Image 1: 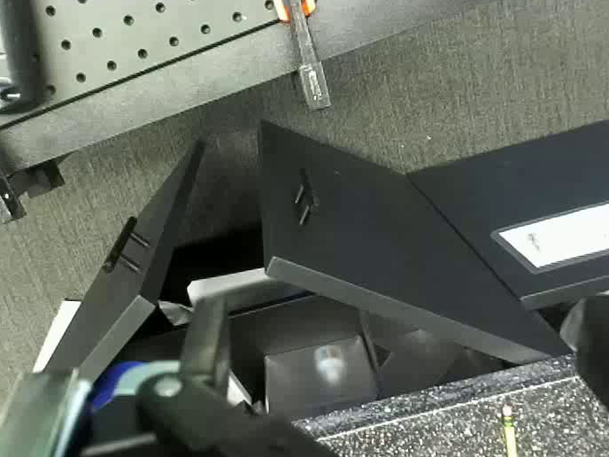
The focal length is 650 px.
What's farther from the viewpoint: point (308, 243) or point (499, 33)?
point (499, 33)

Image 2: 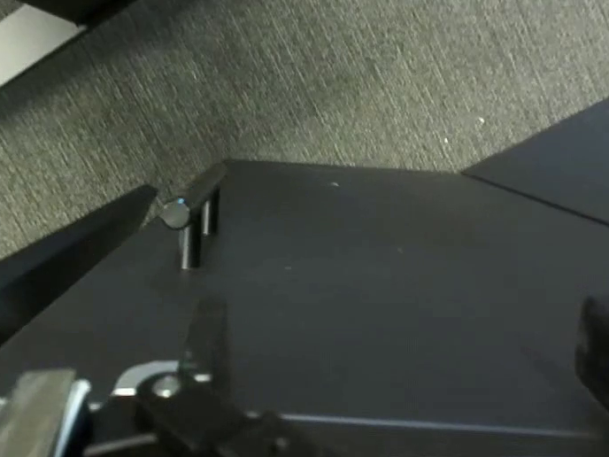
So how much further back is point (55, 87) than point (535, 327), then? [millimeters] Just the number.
741

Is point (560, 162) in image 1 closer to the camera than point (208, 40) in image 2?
no

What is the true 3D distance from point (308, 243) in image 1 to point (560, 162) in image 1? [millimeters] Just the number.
639

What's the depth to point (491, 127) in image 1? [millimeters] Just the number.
1361

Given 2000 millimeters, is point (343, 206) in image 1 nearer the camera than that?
yes

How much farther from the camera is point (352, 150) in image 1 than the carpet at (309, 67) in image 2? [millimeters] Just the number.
428

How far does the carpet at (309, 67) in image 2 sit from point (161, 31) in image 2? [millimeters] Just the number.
222

